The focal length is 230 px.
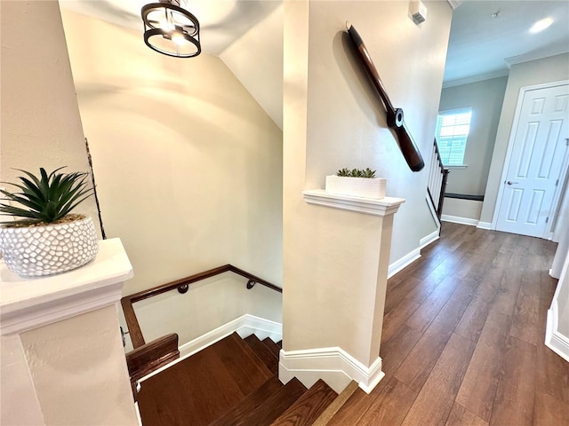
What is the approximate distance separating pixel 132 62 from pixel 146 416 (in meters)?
2.61

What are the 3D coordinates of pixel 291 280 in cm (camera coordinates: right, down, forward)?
(5, 49, 168)

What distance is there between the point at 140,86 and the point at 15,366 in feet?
6.30

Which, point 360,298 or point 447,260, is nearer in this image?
point 360,298

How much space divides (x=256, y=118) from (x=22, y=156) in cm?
205

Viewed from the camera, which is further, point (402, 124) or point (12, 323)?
point (402, 124)

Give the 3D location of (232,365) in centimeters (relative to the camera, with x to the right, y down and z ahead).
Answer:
(-50, 146, 221)

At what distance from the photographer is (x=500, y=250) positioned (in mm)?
3078

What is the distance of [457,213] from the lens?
456 cm

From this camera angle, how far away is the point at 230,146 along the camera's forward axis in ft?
7.52

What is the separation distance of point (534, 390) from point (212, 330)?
251 centimetres

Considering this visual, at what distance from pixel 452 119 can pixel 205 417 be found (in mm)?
5988

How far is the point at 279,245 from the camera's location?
301cm

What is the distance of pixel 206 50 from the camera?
6.46 ft

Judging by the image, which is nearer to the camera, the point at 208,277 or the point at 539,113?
the point at 208,277

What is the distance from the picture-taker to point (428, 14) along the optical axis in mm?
2109

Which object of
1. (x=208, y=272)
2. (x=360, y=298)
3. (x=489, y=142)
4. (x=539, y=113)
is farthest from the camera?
(x=489, y=142)

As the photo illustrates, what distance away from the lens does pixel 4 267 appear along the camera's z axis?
1.55ft

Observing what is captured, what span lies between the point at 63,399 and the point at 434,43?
334 centimetres

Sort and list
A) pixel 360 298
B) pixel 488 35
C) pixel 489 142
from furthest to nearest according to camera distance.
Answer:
pixel 489 142 → pixel 488 35 → pixel 360 298

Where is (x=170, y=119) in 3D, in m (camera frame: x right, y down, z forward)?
(-0.94, -0.77, 1.91)

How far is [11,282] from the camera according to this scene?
1.38 feet

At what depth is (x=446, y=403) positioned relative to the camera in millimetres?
1173
